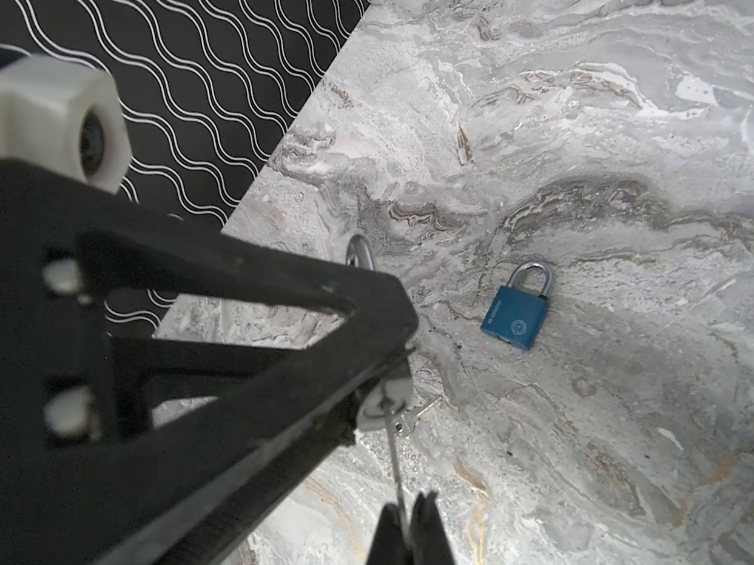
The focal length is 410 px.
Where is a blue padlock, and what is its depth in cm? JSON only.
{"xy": [515, 314], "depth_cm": 28.3}
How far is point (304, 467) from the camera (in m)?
0.099
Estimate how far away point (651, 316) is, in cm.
25.7
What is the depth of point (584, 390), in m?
0.256
